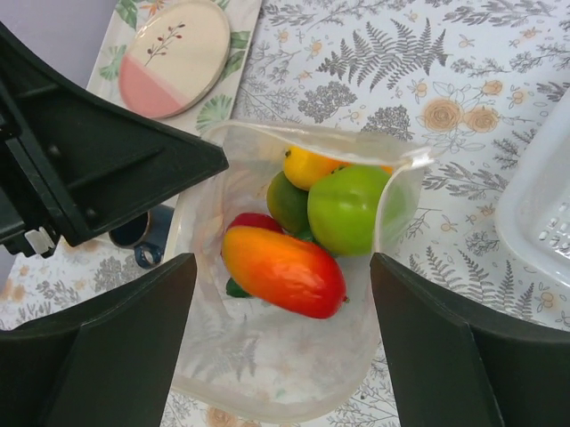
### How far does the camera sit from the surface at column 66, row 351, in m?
0.063 m

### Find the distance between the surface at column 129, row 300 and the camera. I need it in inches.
3.6 in

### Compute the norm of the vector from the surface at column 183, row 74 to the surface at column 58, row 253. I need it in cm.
35.2 cm

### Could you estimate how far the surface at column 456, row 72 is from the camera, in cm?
39.4 cm

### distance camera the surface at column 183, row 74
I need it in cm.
52.6 cm

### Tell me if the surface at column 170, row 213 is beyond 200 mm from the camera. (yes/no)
Yes

